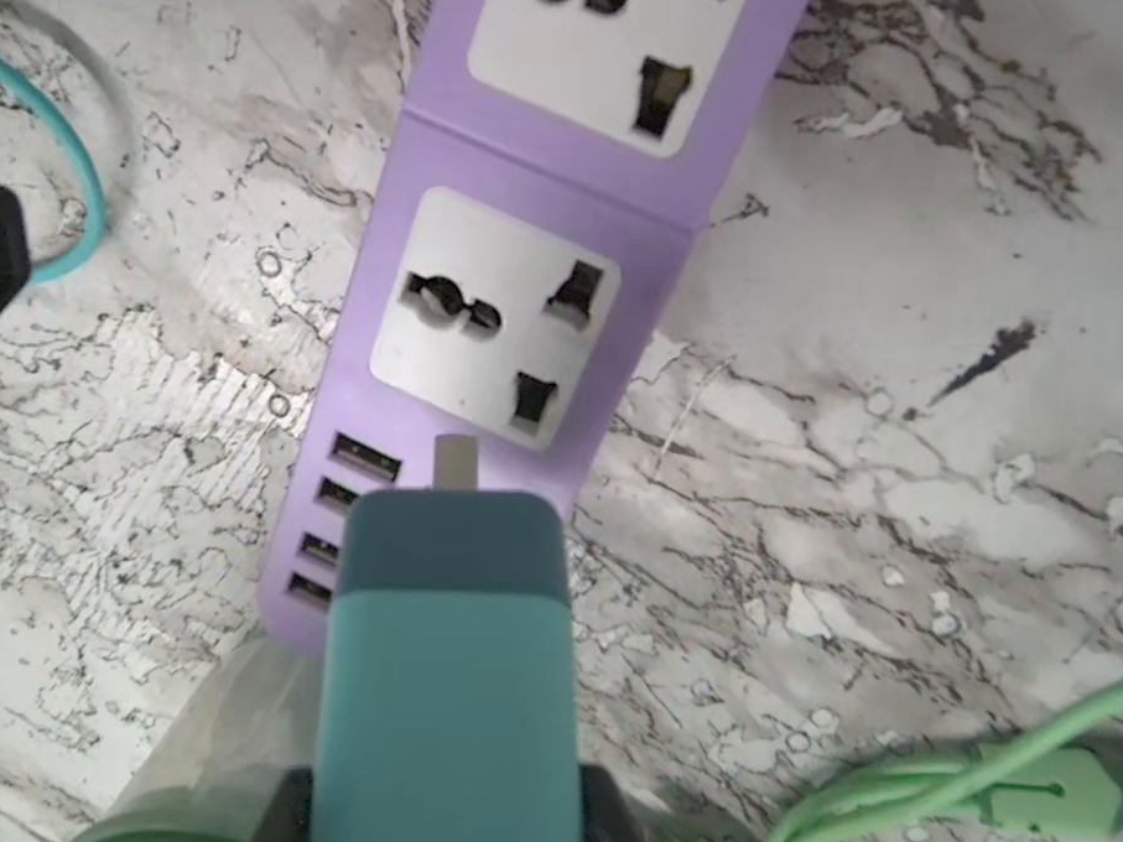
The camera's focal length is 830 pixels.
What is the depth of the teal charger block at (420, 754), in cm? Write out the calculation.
True span ~ 2.5 cm
Opposite edges: (318, 754), (576, 754)
Span in pixels = 576 - 318 = 258 px
Distance from the camera = focal length * true span / span in pixels = 830 * 2.5 / 258 = 8.0 cm
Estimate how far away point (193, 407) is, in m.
0.194
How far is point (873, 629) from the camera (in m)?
0.171
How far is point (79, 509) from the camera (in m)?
0.212
